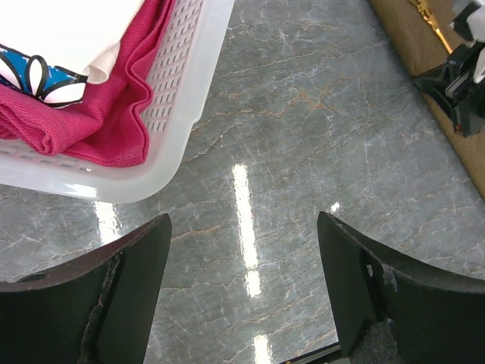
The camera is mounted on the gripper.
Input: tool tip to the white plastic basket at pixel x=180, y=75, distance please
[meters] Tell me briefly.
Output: About 0.105 m.
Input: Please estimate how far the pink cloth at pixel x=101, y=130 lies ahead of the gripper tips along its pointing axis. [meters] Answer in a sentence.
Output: It's 0.097 m.
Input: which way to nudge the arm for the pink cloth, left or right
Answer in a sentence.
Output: The answer is left.
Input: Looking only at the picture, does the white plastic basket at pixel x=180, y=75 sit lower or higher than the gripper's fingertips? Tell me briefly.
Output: In the picture, the white plastic basket at pixel x=180, y=75 appears higher than the gripper's fingertips.
